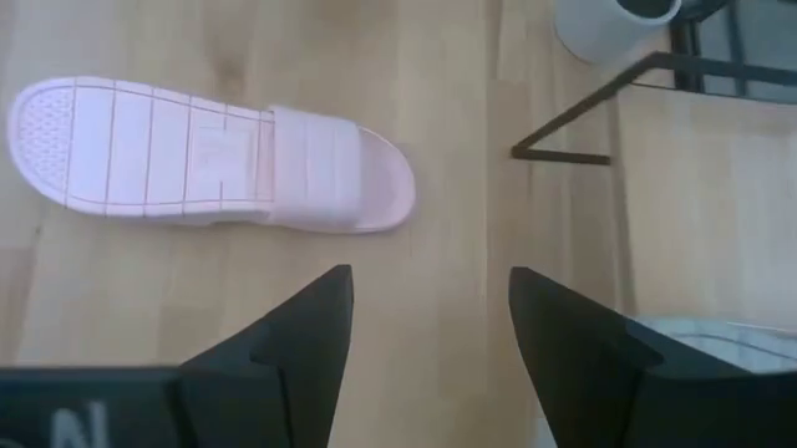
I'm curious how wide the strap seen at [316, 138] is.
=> roughly 67 mm
